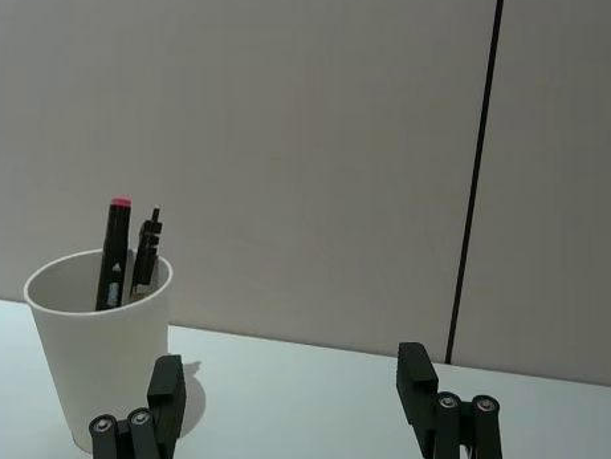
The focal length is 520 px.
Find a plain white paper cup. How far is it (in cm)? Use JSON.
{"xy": [102, 353], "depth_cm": 29.8}
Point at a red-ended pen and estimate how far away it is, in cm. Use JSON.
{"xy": [114, 254], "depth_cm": 35.3}
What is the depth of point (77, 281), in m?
0.357
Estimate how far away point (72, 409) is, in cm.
32.4
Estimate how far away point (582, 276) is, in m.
0.385
